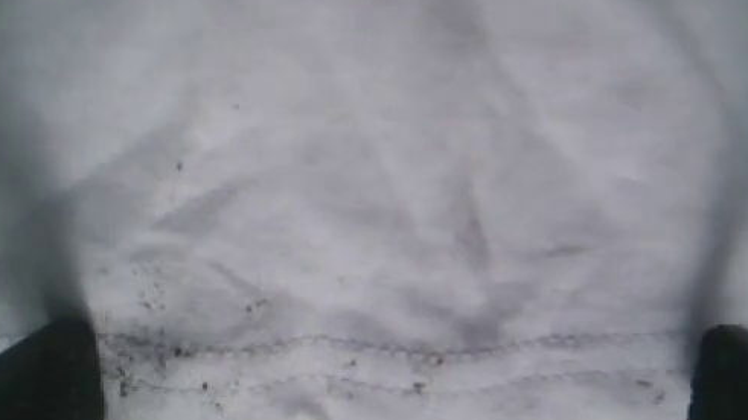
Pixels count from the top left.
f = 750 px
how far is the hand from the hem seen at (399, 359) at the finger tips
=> About 0.4 centimeters.
